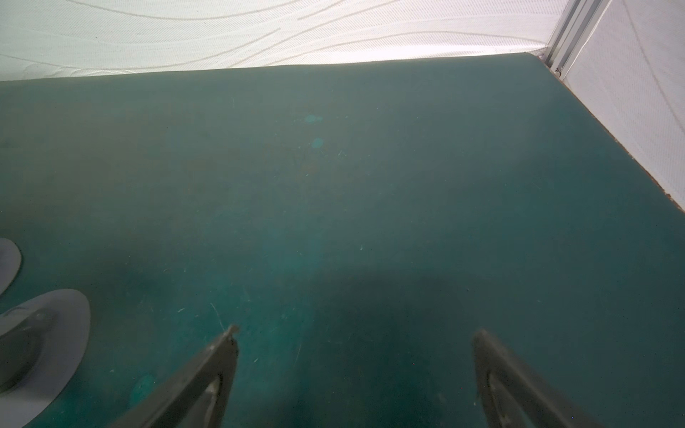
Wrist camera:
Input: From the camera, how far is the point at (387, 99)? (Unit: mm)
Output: 298
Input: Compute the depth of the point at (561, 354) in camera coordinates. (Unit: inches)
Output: 5.4
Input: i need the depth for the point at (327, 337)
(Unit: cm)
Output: 15.0
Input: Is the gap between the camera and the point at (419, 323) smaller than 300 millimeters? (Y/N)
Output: Y
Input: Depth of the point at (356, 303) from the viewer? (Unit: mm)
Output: 161
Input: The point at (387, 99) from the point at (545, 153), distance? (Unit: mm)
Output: 175
